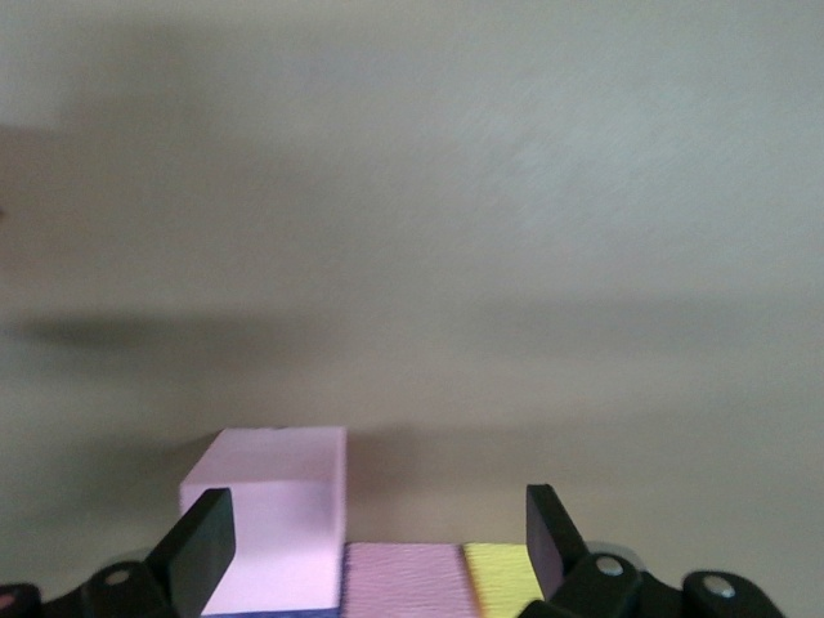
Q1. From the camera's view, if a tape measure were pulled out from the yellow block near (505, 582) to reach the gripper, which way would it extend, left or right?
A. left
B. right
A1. A. left

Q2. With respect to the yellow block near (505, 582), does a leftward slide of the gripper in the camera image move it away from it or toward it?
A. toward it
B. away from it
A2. B. away from it

